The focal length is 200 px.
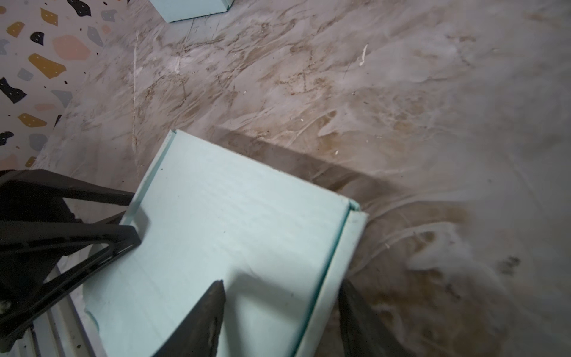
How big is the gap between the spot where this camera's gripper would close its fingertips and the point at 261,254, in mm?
18

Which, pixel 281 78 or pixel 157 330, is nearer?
pixel 157 330

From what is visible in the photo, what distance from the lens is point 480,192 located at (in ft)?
0.327

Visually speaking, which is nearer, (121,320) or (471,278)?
(471,278)

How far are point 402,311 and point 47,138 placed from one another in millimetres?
757

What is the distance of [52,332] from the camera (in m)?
0.221

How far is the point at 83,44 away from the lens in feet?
1.625

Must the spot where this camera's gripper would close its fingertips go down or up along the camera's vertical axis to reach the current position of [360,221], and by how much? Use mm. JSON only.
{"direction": "up", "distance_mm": 33}

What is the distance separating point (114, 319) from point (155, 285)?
41 millimetres

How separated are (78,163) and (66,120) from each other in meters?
0.178

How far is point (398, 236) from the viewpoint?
10.9cm

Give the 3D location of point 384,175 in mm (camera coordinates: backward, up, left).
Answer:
(-121, 1, -63)

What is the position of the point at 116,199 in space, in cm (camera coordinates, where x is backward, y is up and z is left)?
(-15.7, -1.7, 12.9)

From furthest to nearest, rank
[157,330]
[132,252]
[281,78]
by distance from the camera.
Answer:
[281,78] > [132,252] > [157,330]

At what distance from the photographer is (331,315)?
0.111 metres

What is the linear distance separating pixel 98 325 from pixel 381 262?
0.608 feet

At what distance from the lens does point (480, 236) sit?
0.312 feet

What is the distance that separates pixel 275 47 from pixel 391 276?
0.205 metres

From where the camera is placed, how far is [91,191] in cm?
14.9

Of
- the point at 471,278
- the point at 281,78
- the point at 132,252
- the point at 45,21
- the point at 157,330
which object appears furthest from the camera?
the point at 45,21

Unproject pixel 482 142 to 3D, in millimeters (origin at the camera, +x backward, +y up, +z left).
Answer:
(-106, 17, -106)

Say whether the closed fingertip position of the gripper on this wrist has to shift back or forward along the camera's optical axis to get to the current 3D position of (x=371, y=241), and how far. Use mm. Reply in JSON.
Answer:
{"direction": "forward", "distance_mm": 20}

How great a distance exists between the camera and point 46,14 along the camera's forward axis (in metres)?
0.441

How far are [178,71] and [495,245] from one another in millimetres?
342

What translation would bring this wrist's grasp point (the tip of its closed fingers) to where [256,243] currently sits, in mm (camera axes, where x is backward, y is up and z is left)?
(-6, 19, 11)

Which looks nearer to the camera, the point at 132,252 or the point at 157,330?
the point at 157,330

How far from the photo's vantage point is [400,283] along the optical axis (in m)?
0.103
